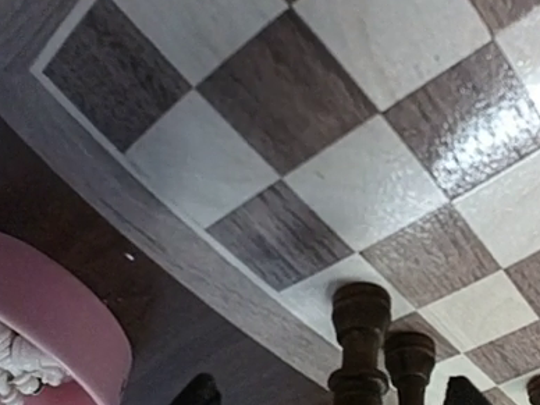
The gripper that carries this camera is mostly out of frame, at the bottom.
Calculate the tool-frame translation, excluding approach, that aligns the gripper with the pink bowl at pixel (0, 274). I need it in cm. 13.5 cm to the left / 2.1 cm down.
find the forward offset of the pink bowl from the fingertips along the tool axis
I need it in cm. Approximately 5.8 cm.
